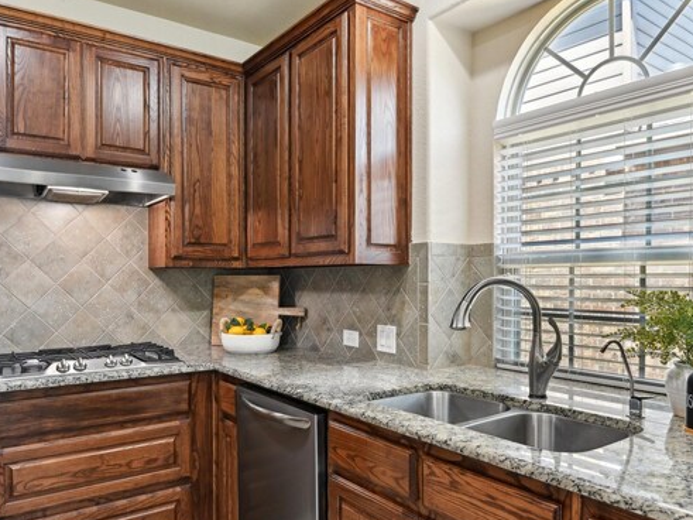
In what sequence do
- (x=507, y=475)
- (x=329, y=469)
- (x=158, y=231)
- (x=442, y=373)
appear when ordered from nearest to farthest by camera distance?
(x=507, y=475), (x=329, y=469), (x=442, y=373), (x=158, y=231)

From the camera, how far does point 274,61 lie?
8.89 ft

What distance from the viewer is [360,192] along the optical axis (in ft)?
7.37

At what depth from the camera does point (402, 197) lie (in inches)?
94.6

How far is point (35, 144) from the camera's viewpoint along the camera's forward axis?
2.37m

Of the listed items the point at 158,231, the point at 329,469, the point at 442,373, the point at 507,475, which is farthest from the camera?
the point at 158,231

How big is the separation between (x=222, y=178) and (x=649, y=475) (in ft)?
7.67

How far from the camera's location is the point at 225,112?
9.57 feet

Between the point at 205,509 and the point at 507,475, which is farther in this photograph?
the point at 205,509

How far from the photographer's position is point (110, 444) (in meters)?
2.21

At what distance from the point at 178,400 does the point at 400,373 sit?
98 cm

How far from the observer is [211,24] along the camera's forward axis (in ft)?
10.2

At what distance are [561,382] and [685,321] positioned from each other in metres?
0.69

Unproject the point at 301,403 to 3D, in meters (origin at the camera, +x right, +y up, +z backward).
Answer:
(-0.16, -0.51, -1.95)

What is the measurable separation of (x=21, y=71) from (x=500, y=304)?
230cm

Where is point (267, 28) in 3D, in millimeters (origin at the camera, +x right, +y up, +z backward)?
(-456, 1325, -3180)

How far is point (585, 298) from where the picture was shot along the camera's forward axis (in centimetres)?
210

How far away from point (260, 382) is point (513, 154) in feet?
4.62

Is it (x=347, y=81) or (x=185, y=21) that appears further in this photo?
(x=185, y=21)

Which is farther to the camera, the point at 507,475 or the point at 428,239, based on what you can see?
the point at 428,239

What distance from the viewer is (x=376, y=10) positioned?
2310 millimetres

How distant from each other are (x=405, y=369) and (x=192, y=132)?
1.60 m

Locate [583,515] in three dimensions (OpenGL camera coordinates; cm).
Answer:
(48, -52, -113)
